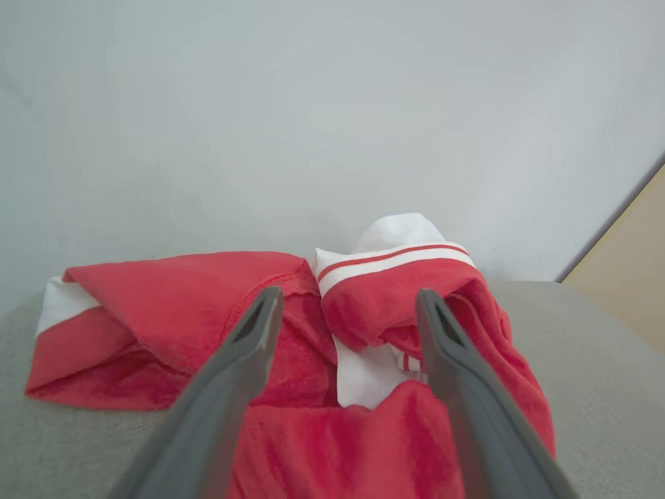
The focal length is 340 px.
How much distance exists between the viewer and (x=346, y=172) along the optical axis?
469 mm

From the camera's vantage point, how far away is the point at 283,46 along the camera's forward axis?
13.89 inches

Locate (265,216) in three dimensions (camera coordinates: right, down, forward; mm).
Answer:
(-91, -44, 462)

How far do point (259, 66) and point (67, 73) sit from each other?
0.17 meters

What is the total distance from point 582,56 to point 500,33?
177 mm

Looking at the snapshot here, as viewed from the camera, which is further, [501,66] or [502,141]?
[502,141]

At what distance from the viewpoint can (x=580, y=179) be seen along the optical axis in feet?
2.25

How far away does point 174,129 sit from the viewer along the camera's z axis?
1.177 ft

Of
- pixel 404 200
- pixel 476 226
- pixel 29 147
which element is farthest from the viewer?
pixel 476 226

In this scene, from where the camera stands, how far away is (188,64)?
33.1 centimetres

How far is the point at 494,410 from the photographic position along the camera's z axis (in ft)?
0.21

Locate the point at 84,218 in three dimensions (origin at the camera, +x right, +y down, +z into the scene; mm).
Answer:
(-267, -33, 373)

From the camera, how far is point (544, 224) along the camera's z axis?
0.74m

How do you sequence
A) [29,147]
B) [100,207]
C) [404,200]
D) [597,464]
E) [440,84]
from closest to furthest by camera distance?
[597,464] < [29,147] < [100,207] < [440,84] < [404,200]

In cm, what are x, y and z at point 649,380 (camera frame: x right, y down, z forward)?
(39.3, 16.1, 37.1)

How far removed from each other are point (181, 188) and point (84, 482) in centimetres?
31.0

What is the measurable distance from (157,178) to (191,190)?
37 millimetres

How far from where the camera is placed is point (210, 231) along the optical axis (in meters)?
0.44

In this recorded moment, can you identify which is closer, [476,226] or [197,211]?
[197,211]

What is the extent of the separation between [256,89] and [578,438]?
44.2 centimetres

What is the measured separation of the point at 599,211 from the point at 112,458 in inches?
39.84

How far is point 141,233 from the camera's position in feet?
1.34
